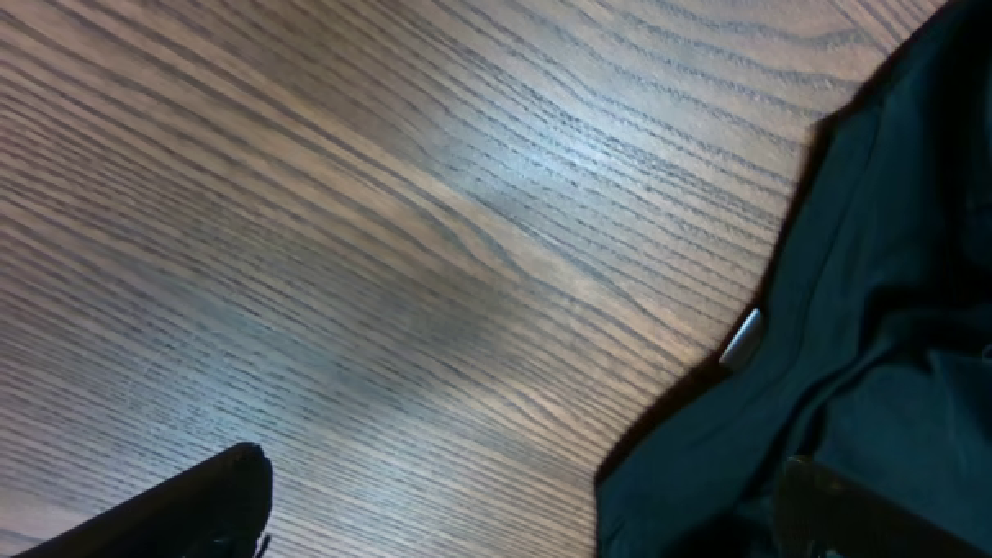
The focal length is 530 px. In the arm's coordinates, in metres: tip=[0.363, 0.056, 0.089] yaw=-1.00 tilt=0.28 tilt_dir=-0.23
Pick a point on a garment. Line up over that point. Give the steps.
Garment: at (889, 385)
Going straight down, the gripper lands at: (468, 310)
Offset right in the image ≈ 0.182 m
Offset up in the image ≈ -0.043 m
Image right, in the arm's axes = (cos(yaw), sin(yaw)) = (cos(-1.00), sin(-1.00)) = (0.540, -0.841)
Image up, in the arm's axes = (-sin(yaw), cos(yaw)) = (0.841, 0.540)
Move = offset right × image right + offset up × image up = 0.182 × (0.540, -0.841) + (-0.043) × (0.841, 0.540) = (0.062, -0.176) m
Target = tip + move = (0.363, 0.056) + (0.062, -0.176) = (0.425, -0.120) m
Distance to move = √(0.062² + (-0.176)²) = 0.187 m
Lined up to begin with (within 0.02 m)? 0.187 ≥ 0.02, so no
